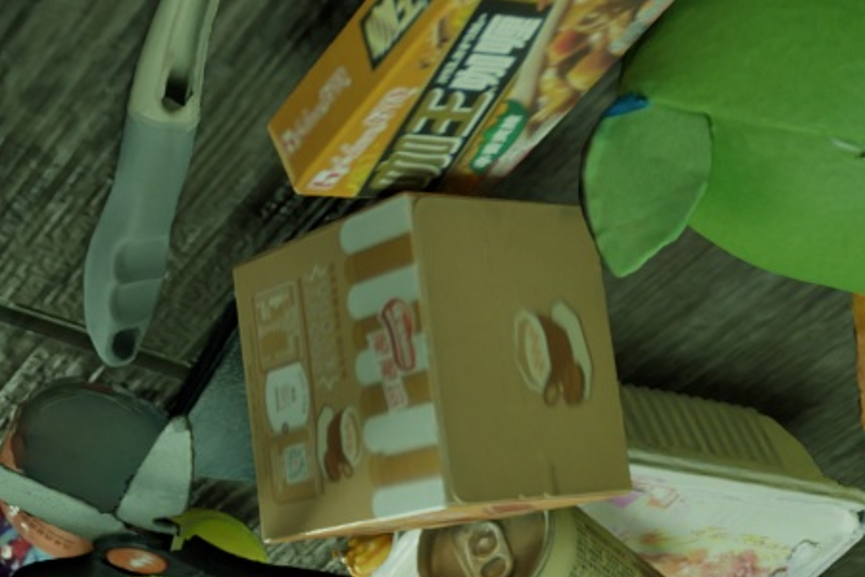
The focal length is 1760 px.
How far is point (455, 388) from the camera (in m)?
0.516
